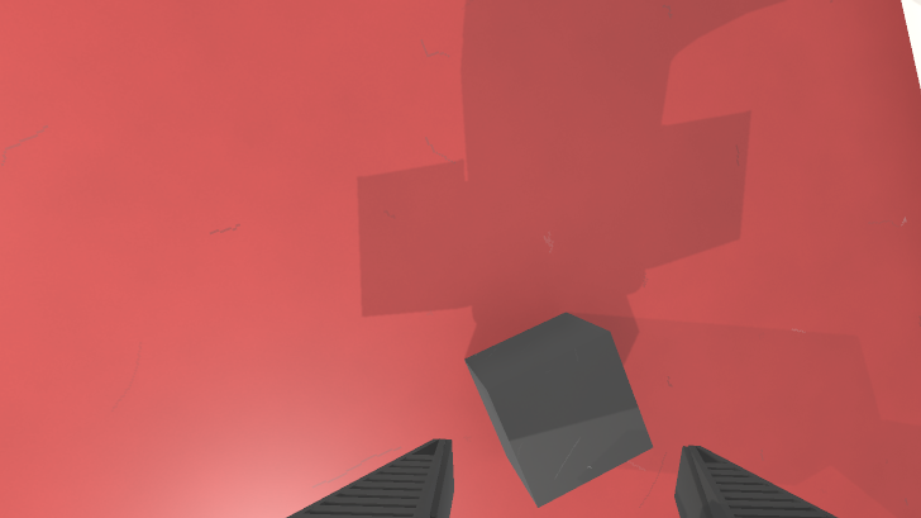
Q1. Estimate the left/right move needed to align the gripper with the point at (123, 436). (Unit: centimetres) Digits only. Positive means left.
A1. 14.4

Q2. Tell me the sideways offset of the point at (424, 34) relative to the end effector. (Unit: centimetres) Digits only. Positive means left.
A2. 4.8

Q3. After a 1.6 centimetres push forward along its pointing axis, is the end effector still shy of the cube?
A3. Yep

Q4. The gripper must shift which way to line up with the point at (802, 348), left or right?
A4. right

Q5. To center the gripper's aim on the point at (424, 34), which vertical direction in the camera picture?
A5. up

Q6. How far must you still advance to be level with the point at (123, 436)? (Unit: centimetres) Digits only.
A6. 2.8

